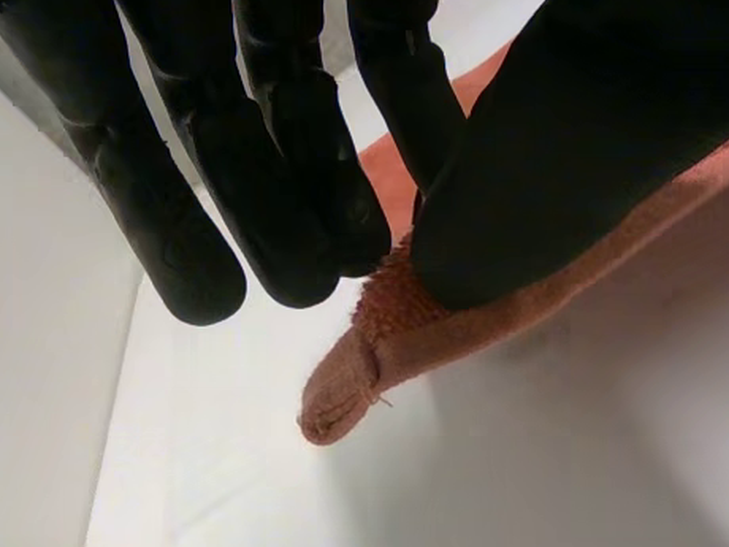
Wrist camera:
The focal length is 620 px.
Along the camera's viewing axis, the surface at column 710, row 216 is 22.5 centimeters out.
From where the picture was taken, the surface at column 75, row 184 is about 67.8 centimeters away.
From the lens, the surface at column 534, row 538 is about 17.8 centimeters away.
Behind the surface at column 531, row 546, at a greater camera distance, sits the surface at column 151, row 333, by 33.7 centimeters.
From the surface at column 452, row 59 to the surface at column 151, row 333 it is 34.3 centimeters.
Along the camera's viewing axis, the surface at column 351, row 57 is 73.7 centimeters out.
